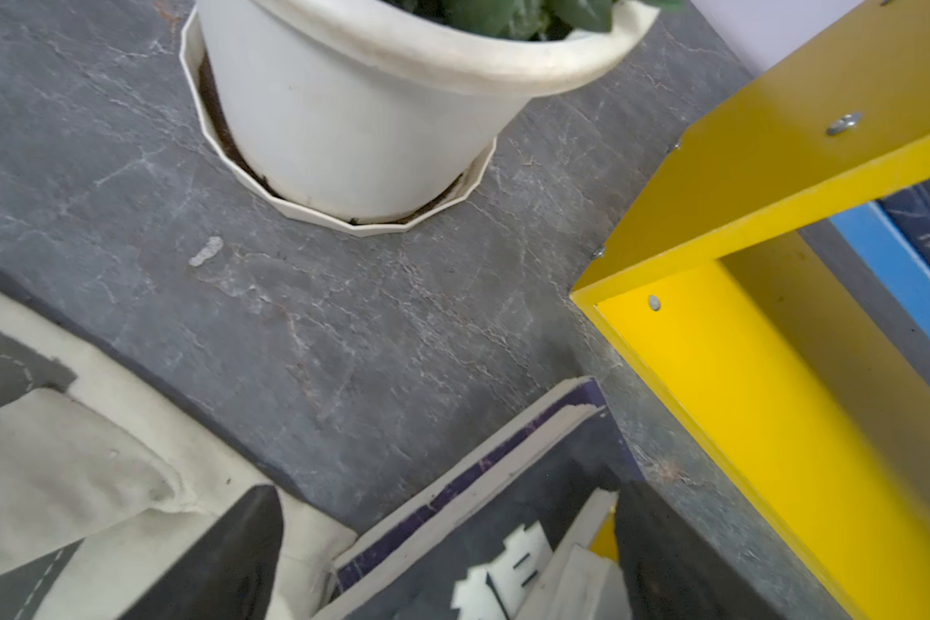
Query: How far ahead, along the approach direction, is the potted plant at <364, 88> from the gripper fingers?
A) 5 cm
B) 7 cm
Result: B
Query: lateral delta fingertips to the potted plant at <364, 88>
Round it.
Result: 2 cm left
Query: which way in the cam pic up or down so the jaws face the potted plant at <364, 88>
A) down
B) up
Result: B
